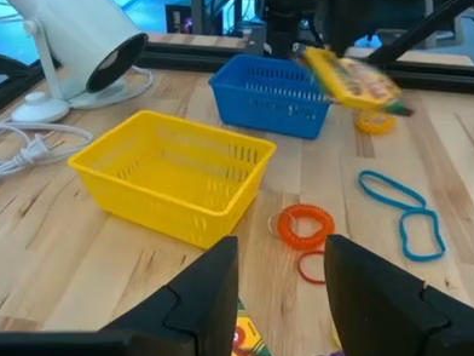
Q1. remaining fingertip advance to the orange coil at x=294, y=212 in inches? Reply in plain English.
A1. 9.6 in forward.

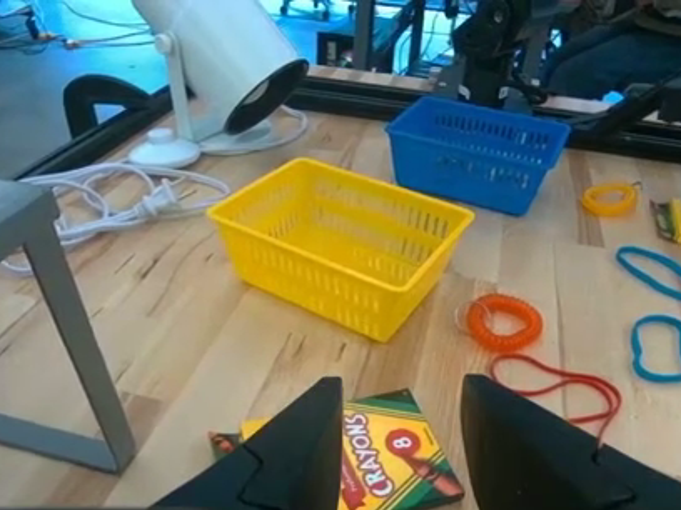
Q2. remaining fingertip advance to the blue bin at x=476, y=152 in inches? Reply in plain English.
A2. 15.3 in forward.

